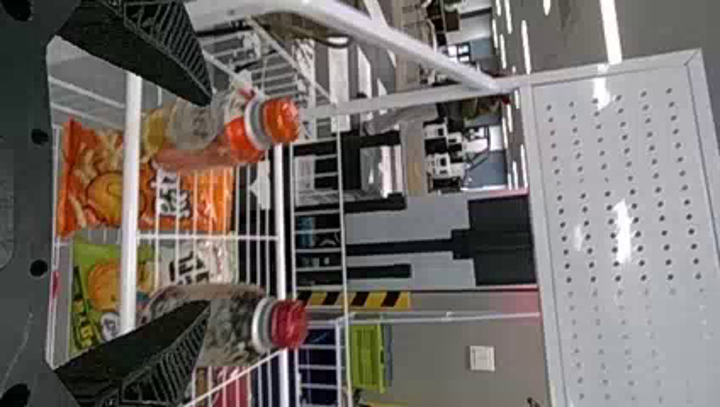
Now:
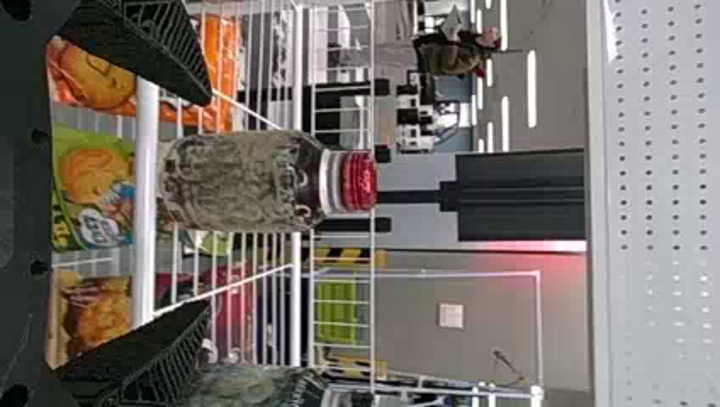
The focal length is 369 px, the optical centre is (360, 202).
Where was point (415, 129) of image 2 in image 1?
[444, 158]
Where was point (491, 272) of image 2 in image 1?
[521, 311]
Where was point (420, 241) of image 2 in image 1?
[444, 282]
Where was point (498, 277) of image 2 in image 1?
[528, 316]
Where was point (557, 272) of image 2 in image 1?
hidden
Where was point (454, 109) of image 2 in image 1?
[483, 134]
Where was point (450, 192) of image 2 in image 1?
[463, 240]
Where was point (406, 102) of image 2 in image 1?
[434, 132]
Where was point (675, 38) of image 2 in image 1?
[600, 127]
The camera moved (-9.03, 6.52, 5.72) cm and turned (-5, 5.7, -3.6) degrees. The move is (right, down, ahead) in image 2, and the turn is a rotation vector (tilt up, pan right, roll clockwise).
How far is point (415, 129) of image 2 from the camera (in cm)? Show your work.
In image 1: (444, 158)
Lens distortion: small
Corrected for the turn = (444, 158) rotated by (5, -5.7, 3.6) degrees = (411, 130)
Parallax in x = 411 - 415 = -4 px, too small to triangulate
Depth ≈ 846.2 cm
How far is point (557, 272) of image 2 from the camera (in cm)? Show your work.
In image 1: hidden, so can't triangulate
Depth ≈ 187.8 cm
